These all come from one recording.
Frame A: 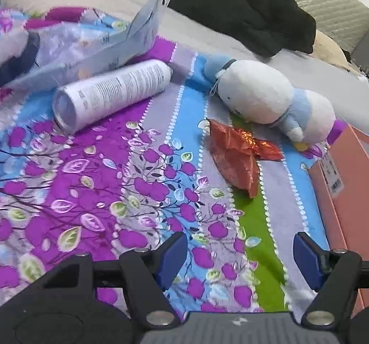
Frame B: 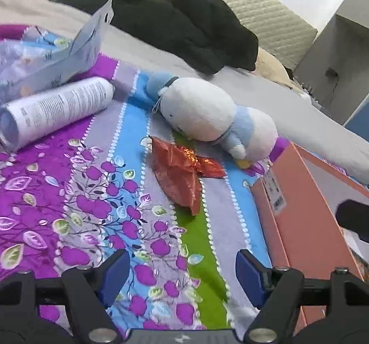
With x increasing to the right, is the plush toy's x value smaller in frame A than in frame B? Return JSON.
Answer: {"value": "no"}
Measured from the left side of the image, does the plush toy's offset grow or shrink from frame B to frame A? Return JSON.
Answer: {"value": "grow"}
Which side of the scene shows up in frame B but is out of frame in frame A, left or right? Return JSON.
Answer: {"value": "right"}
